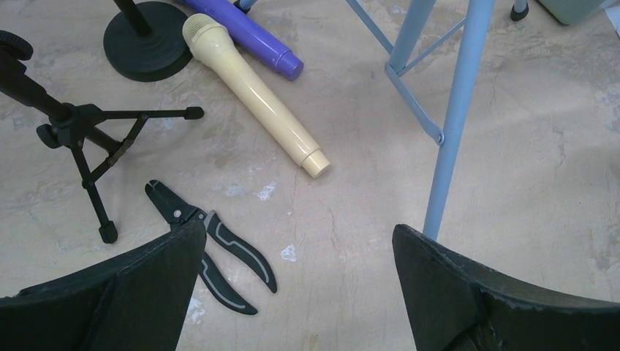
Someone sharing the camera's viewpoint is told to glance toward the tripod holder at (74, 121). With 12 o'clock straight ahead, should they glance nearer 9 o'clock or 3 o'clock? 9 o'clock
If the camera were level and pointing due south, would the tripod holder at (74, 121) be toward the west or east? east
